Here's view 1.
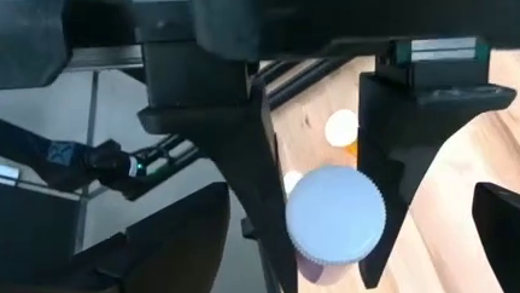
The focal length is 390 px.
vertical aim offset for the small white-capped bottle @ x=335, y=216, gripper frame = 3 mm down
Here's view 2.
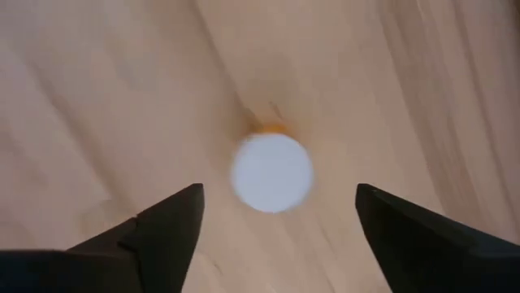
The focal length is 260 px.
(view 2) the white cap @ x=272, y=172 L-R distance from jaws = 2 mm left
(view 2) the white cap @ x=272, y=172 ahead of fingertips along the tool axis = 33 mm
